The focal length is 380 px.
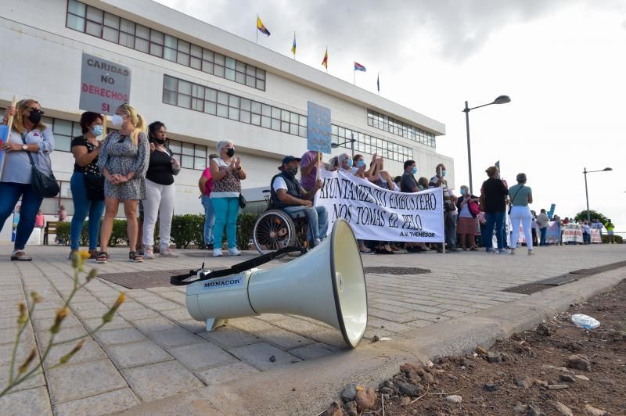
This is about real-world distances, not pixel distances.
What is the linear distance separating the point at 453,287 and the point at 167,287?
262 centimetres

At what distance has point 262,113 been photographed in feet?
100

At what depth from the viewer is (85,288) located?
9.88ft

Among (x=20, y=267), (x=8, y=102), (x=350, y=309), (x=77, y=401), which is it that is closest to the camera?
(x=77, y=401)

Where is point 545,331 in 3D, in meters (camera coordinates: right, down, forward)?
(1.38, 0.74, 2.27)

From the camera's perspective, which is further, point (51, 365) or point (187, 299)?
point (187, 299)

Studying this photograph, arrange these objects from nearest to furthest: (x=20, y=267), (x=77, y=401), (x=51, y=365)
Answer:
(x=77, y=401)
(x=51, y=365)
(x=20, y=267)

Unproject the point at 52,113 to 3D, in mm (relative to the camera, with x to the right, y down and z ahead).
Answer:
(-14547, -5272, 21281)

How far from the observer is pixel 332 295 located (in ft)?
5.27

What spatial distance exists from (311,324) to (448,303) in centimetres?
121

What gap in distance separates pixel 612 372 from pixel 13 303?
11.0ft

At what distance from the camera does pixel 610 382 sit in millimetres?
1586

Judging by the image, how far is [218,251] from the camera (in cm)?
649

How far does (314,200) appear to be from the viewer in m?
7.11

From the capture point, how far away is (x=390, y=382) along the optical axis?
1480mm

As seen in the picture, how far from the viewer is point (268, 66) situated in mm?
31266

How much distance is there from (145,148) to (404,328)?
164 inches

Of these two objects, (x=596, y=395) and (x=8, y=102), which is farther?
(x=8, y=102)

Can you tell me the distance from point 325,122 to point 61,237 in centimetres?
1214

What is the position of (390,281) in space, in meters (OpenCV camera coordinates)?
(0.82, 0.77, 4.03)

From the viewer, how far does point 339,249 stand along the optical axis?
80.3 inches

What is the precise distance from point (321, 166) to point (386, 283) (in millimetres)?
4060
